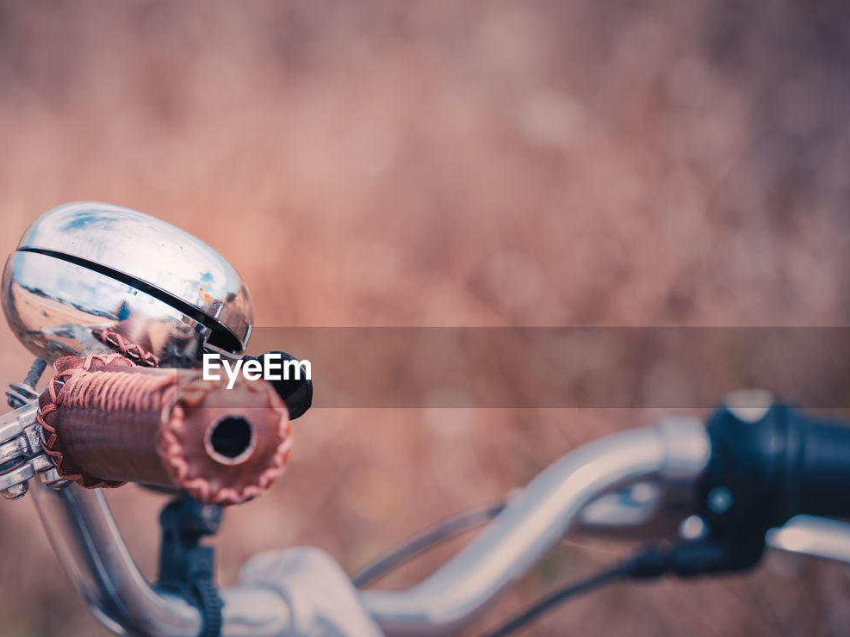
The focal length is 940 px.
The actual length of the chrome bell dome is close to three inches.
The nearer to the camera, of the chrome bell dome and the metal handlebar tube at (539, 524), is the chrome bell dome.
